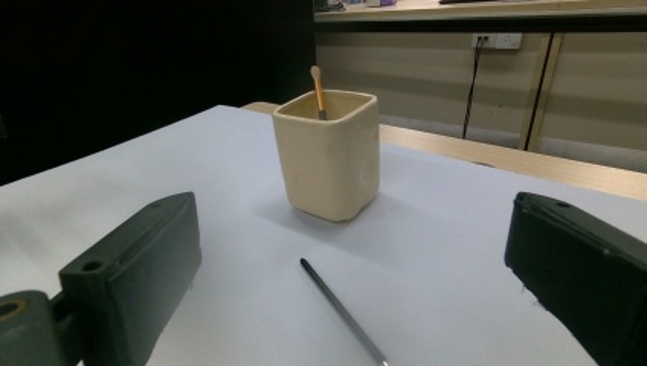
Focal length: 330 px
The overall length of the cream square cup at (x=328, y=153) works out to 136 mm.
Of the two, the thin black brush at (x=344, y=310) and the wooden-handled stick at (x=319, y=90), the farther is the wooden-handled stick.
From the viewpoint of this photo, the cream square cup at (x=328, y=153) is 284 mm away.
The physical width of the cream square cup at (x=328, y=153) comes out to 97 mm.
